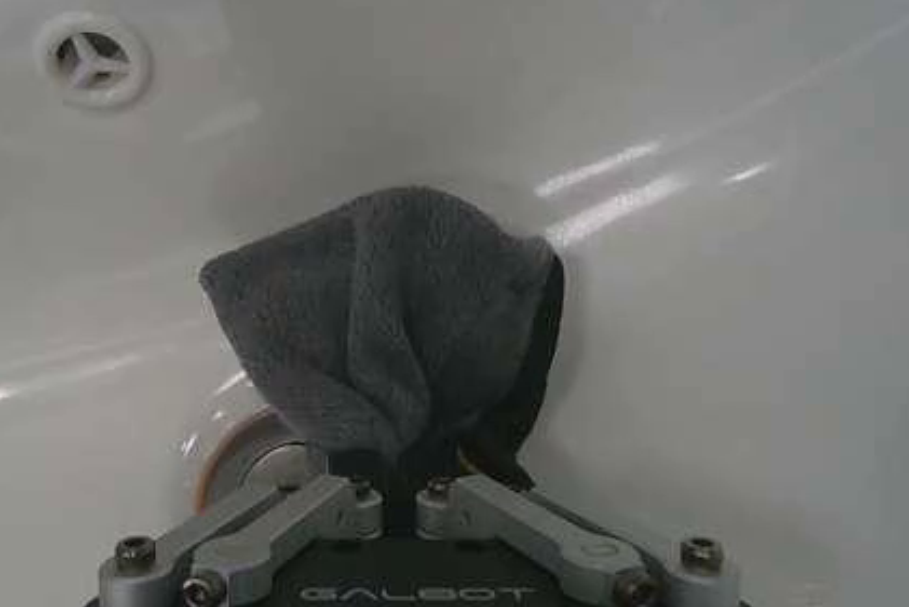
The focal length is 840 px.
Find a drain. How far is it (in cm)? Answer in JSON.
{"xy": [89, 55], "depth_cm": 20.0}
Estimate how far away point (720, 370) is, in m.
0.220
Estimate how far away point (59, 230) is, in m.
0.239
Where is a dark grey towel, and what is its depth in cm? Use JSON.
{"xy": [335, 340], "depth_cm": 19.2}
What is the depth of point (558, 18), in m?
0.195
